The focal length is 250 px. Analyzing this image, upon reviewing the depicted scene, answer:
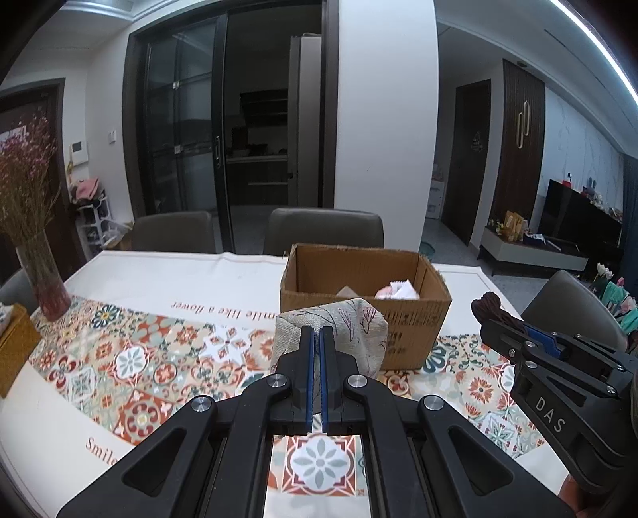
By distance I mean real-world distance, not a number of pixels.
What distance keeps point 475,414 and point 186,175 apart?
1.900 meters

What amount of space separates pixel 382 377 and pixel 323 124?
130.9 cm

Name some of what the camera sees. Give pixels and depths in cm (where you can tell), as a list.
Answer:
- yellow tissue box [16,355]
- open cardboard box [413,328]: 31.0 cm
- beige cloth pouch [351,331]: 14.3 cm

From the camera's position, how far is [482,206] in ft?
7.258

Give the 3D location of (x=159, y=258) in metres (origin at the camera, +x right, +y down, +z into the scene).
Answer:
(-0.515, -0.043, 0.687)

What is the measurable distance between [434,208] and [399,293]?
3.460 meters

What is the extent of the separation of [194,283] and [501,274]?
104.03 inches

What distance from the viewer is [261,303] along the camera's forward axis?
519 mm

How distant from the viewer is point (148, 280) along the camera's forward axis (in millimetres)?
573

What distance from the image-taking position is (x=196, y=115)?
4.073 feet

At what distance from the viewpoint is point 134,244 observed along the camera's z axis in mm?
734

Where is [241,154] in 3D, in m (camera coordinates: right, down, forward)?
(-1.110, -1.741, 3.235)

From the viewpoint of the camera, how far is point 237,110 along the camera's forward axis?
9.317ft

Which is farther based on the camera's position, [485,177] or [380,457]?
[485,177]

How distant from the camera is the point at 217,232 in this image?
1704 mm

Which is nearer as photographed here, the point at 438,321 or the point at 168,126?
the point at 438,321

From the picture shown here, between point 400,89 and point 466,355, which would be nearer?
point 466,355

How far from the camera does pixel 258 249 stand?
2296 millimetres
